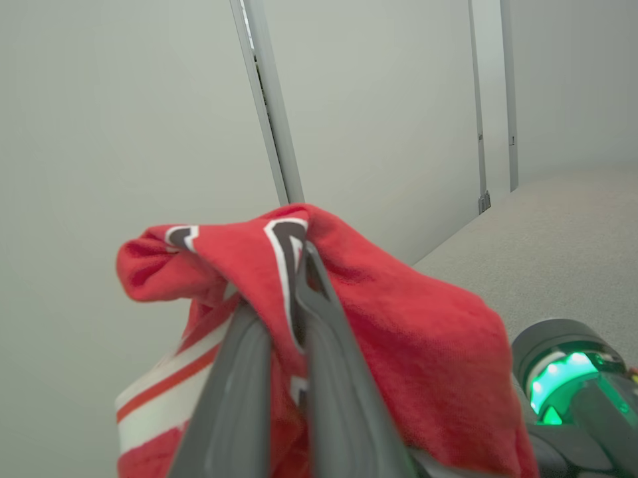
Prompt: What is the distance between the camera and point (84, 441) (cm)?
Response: About 52.8 cm

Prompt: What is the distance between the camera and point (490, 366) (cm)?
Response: About 8.7 cm

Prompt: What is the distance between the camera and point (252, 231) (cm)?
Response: About 8.9 cm

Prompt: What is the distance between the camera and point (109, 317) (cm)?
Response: About 53.6 cm

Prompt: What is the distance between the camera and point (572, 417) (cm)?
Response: About 12.1 cm

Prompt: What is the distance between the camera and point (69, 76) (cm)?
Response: About 45.3 cm

